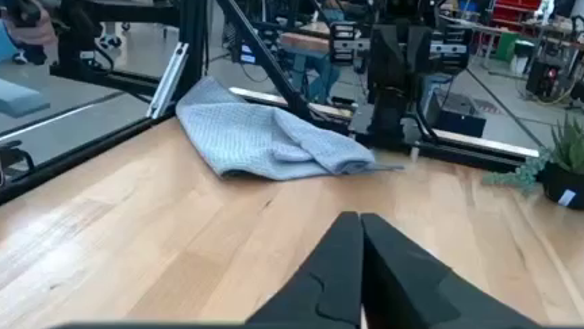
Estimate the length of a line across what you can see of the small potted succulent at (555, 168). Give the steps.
Physical size ≈ 11.8 cm
Endpoints: (547, 196), (571, 119)
Apparent size = √((571 − 547)² + (196 − 119)²) = 81 px
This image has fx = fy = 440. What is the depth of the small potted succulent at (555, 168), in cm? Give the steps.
Distance = focal length × physical size ÷ apparent size = 440 × 11.8 ÷ 81 = 64.1 cm
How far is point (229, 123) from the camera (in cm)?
68.5
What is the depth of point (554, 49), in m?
4.373
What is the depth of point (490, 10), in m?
4.370
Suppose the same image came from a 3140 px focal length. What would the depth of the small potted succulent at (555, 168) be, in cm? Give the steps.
Distance = focal length × physical size ÷ apparent size = 3140 × 11.8 ÷ 81 = 457.4 cm
